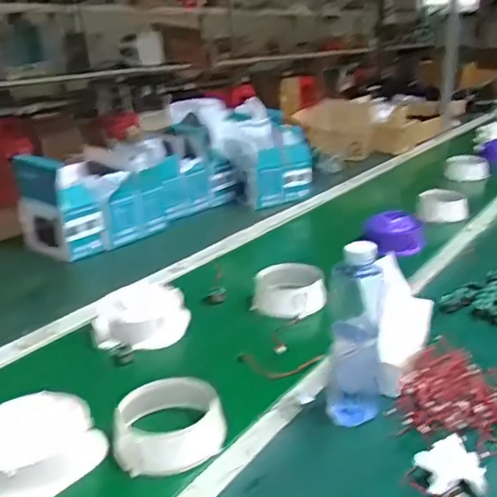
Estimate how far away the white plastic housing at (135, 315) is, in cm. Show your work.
Endpoints: (94, 319), (190, 319)
Actual span ≈ 15.9 cm
Apparent span = 190 - 94 = 96 px
Focal length ≈ 590 px
Depth = focal length · actual span / apparent span = 590 · 15.9 / 96 = 97.7 cm
